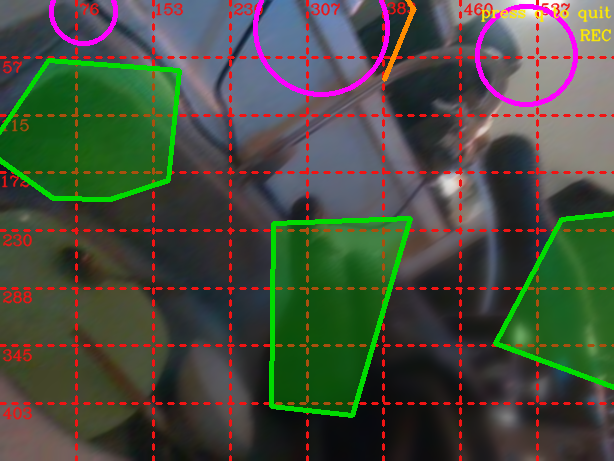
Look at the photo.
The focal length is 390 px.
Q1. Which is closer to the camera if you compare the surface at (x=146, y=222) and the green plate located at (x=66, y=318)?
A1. The green plate located at (x=66, y=318).

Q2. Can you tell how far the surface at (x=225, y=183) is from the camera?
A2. Approx. 506 mm.

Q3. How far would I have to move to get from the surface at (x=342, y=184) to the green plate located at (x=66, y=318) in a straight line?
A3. Approx. 443 mm.

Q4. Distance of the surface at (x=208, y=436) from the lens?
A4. Approx. 420 mm.

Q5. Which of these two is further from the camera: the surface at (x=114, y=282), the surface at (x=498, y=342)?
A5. The surface at (x=114, y=282).

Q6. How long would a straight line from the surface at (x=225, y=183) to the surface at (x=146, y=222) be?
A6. Approx. 111 mm.

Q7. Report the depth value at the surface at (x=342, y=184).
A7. Approx. 658 mm.

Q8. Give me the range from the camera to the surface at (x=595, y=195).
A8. Approx. 552 mm.

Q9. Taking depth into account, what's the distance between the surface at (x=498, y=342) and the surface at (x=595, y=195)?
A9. Approx. 511 mm.

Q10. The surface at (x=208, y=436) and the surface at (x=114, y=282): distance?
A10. Approx. 204 mm.

